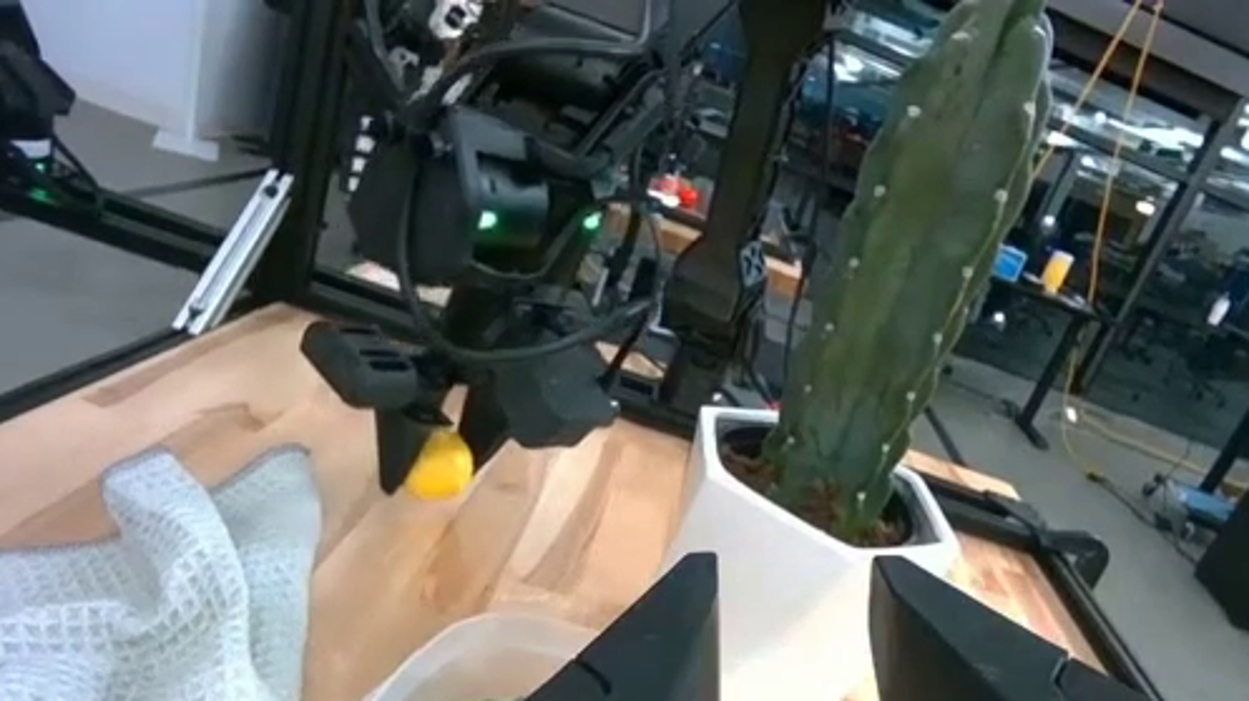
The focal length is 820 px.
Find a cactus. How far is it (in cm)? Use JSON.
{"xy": [946, 177], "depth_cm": 32.9}
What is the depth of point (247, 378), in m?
0.570
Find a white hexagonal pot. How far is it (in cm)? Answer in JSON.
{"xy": [795, 576], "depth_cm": 36.5}
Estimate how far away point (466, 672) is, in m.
0.350
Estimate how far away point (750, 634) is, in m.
0.388
